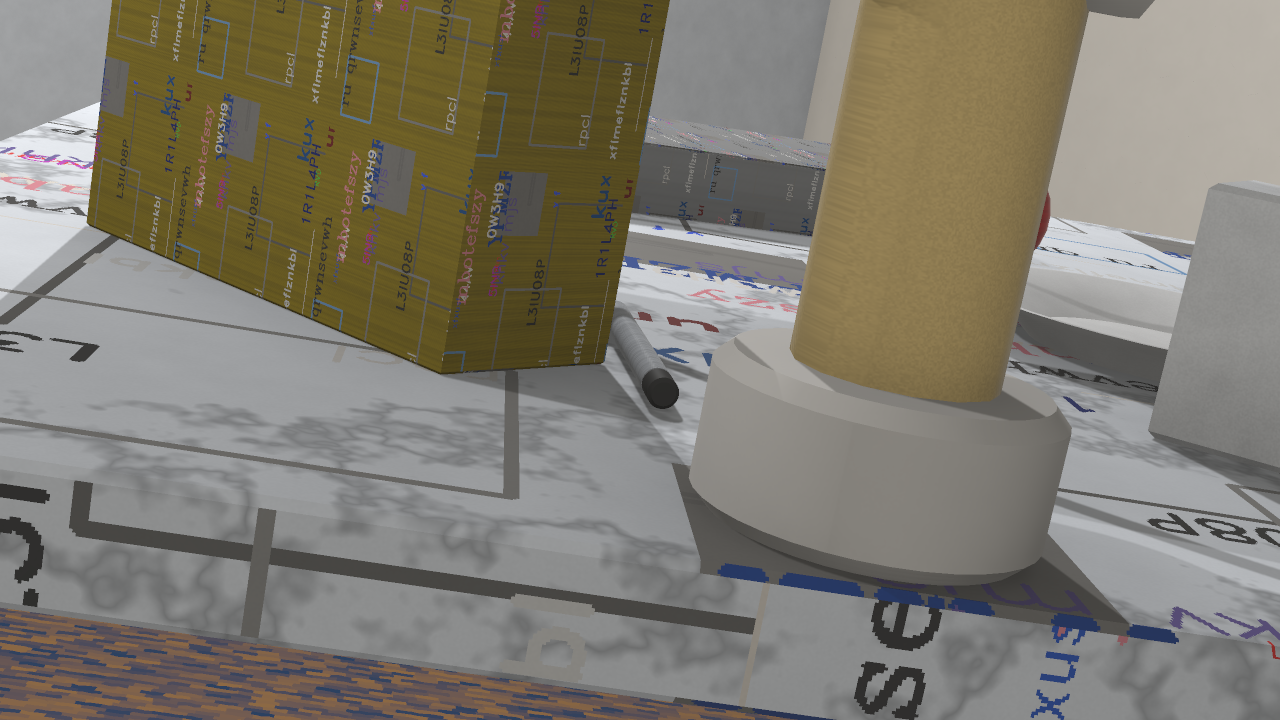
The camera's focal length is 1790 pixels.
Operator: Distance, point 1044,601 to the pen located at 643,359 in cm? A rough figure will do.
Robot: My estimate is 15 cm.
Operator: Quick one: depth of the pen located at 643,359 in cm? A rough figure will do.
Robot: 48 cm, roughly.
Operator: Relative to the camera, is point 1042,498 nearer than point 1217,376?
Robot: yes
